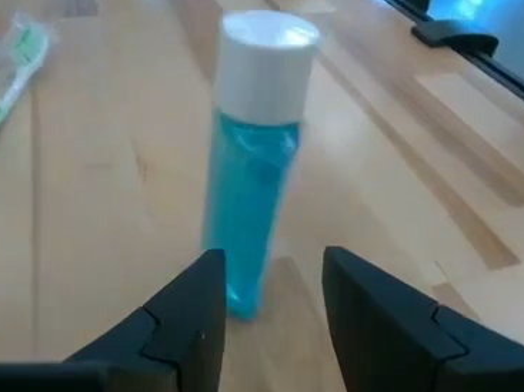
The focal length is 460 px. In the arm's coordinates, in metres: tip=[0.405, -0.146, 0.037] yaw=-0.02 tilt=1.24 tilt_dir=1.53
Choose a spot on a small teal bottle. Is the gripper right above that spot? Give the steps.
Small teal bottle: at (256, 161)
Spot straight below the gripper: (259, 363)
Error right in the image ≈ -0.007 m
Error up in the image ≈ 0.017 m
Image right, in the arm's axes = (cos(yaw), sin(yaw)) = (cos(-0.02), sin(-0.02)) = (1.000, -0.020)
Image up, in the arm's axes = (-sin(yaw), cos(yaw)) = (0.020, 1.000)
Move = error right · image right + error up · image up = -0.007 · (1.000, -0.020) + 0.017 · (0.020, 1.000) = (-0.007, 0.017) m
Goal = tip + move = (0.405, -0.146) + (-0.007, 0.017) = (0.398, -0.129) m
Distance to move = √((-0.007)² + 0.017²) = 0.018 m
Lined up (within 0.02 m)? 0.018 < 0.02, so yes
